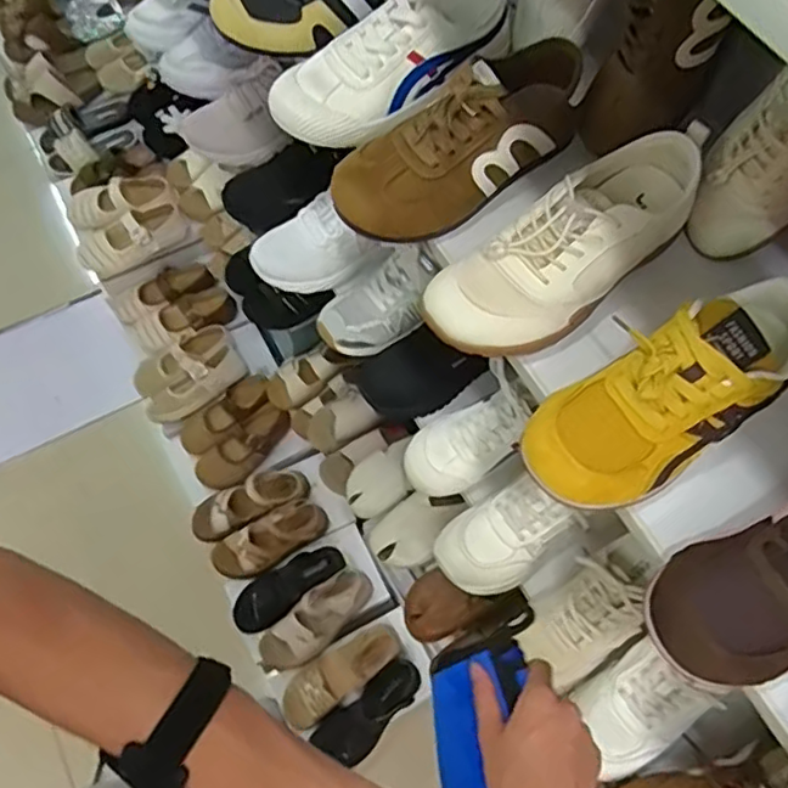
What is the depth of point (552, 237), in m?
0.50
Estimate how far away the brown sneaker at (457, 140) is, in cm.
57.8
